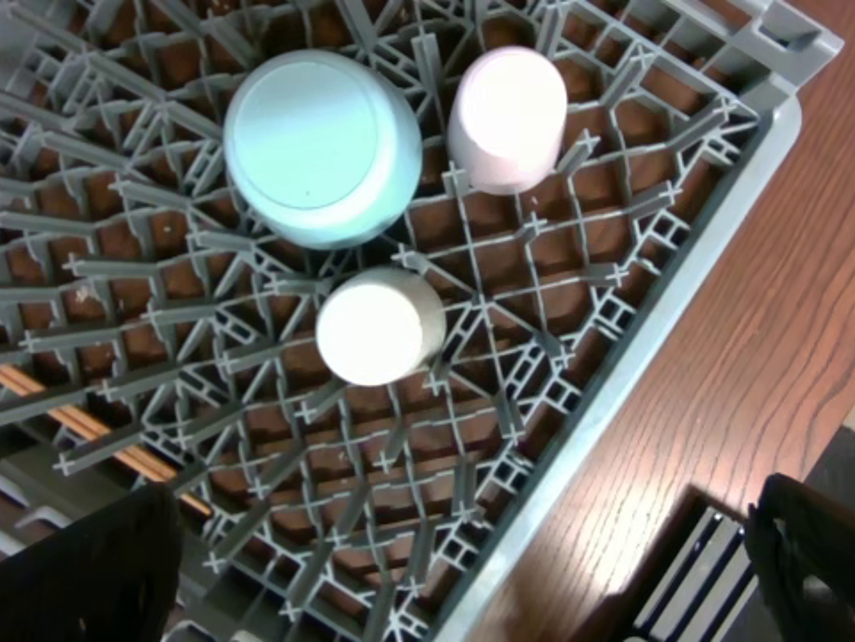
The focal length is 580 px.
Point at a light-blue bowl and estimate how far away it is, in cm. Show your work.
Location: (321, 123)
Endpoints: (250, 75), (394, 219)
Apparent span = √((394 − 250)² + (219 − 75)²) = 204 px
Actual span ≈ 11.2 cm
Depth = focal length × actual span / apparent span = 580 × 11.2 / 204 = 31.8 cm
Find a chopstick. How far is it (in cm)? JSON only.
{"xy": [82, 425], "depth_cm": 41.3}
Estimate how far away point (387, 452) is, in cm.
40.0
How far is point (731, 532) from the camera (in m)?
0.412
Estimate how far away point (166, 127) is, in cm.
40.3
